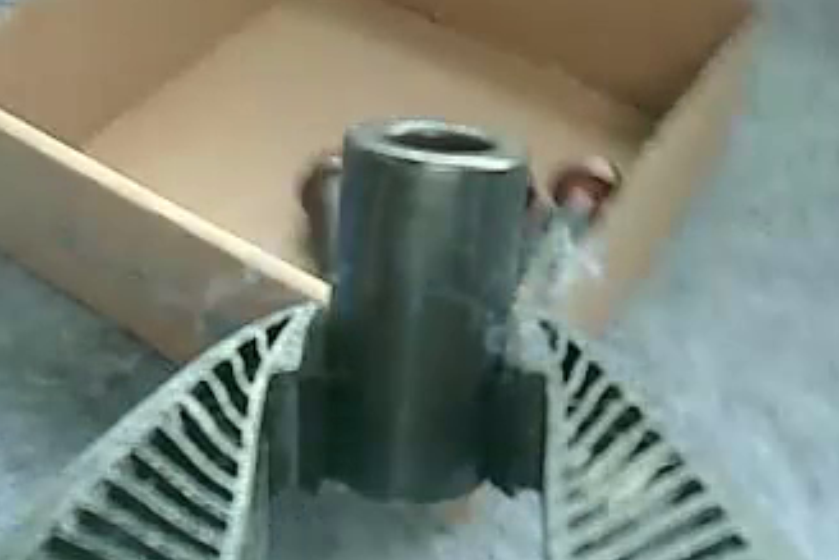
With the gripper opened to 3 centimetres, will the small dark metal tube sleeve at pixel [431, 216] fit between the fingers? Return a boolean. true
Which one's further back, the cardboard box or the small dark metal tube sleeve at pixel [431, 216]? Tell me briefly. Looks like the cardboard box.
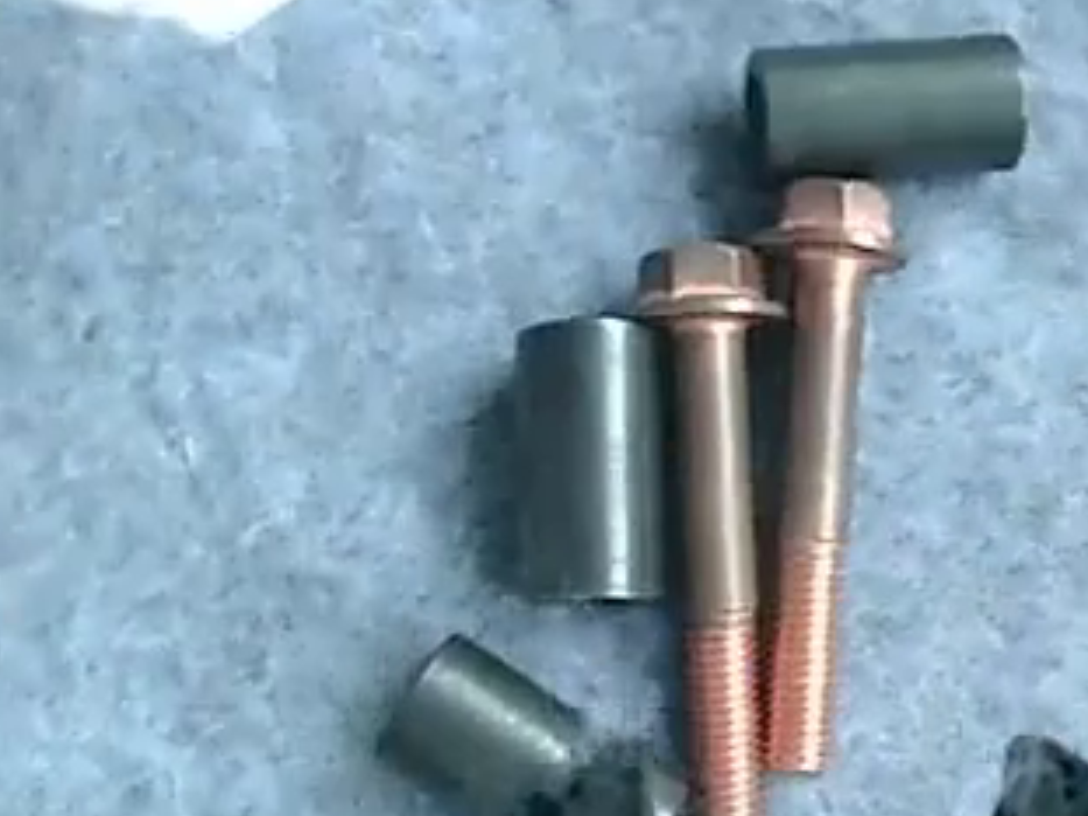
With the gripper opened to 3 centimetres, will the dark metal sleeve at pixel [890, 106] fit between the fingers? Return a boolean. true
